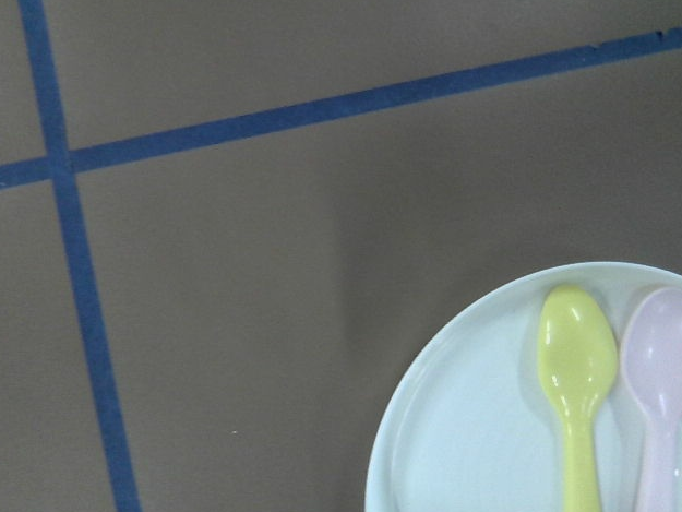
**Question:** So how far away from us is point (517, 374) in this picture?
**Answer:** 8.5 inches

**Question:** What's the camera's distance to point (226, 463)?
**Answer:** 8.5 inches

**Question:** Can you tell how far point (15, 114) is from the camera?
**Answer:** 8.4 inches

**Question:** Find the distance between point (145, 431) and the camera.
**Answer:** 8.4 inches

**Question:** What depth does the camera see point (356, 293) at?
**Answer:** 8.7 inches

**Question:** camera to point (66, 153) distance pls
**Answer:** 8.4 inches

